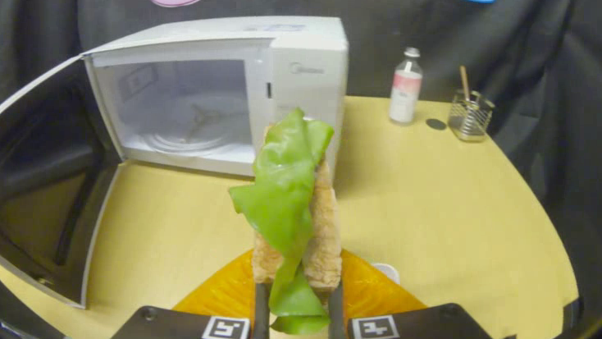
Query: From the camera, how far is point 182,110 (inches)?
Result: 16.8 inches
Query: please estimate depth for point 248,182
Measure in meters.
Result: 0.445 meters
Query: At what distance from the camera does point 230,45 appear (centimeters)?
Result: 27.4 centimeters
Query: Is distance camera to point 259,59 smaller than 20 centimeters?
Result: No
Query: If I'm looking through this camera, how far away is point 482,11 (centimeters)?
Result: 44.0 centimeters
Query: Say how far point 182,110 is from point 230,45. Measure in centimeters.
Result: 20.6 centimeters
